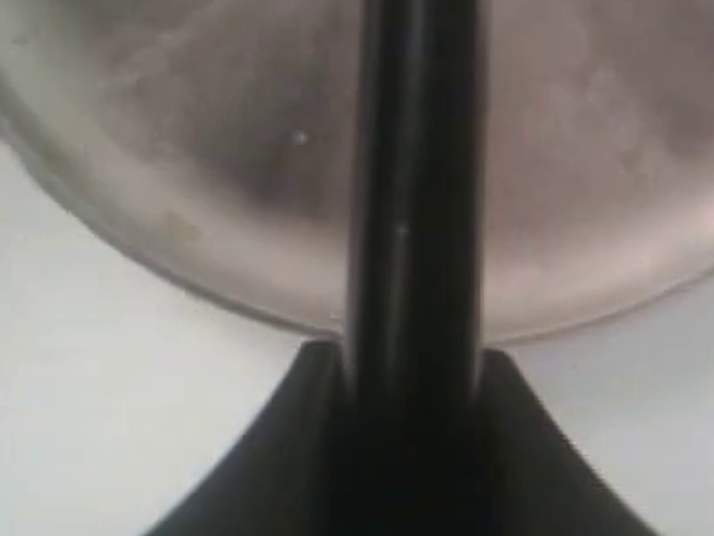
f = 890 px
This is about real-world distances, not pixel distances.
Please estimate how far point [100, 160] lies from point [636, 455]. Answer: approx. 0.159 meters
How far does the camera sit from point [100, 160]? Answer: approx. 0.213 meters
i need the depth for point [218, 214] Answer: approx. 0.216 meters
Which is the more distant of point [636, 455] and point [107, 116]? Answer: point [636, 455]
What's the spatial distance between point [220, 131] and point [107, 116]? Answer: approx. 0.026 meters
What's the z-distance of point [220, 131] from the camera? Answer: approx. 0.213 meters
